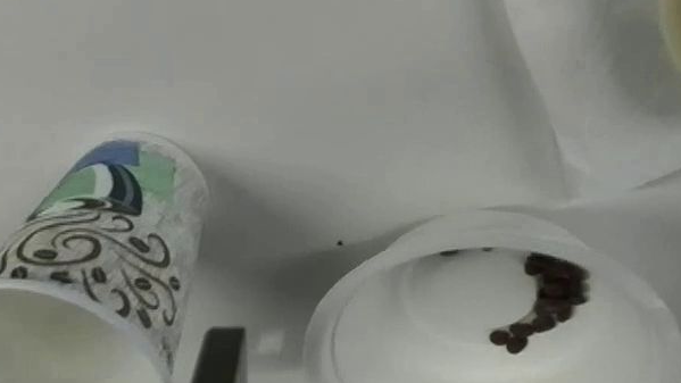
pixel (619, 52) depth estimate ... 0.311 m.
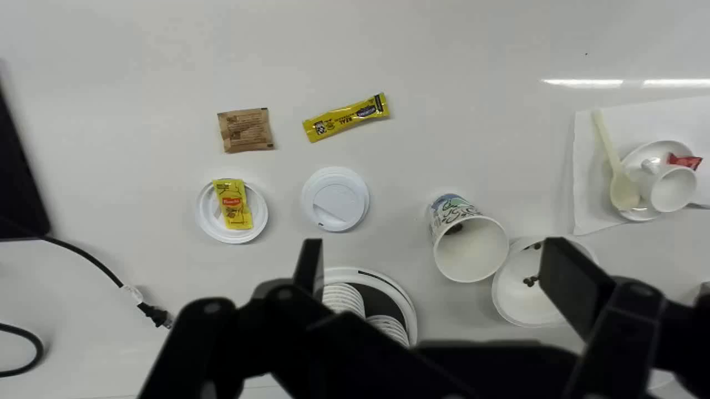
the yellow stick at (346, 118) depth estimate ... 0.515 m.
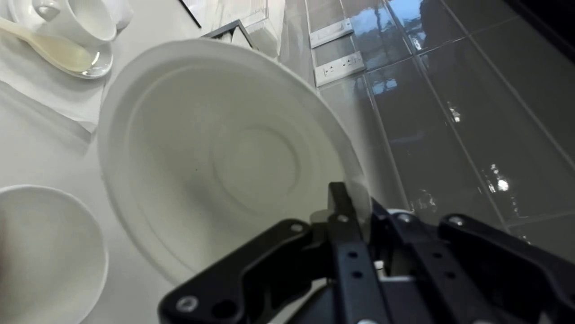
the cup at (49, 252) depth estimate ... 0.232 m.
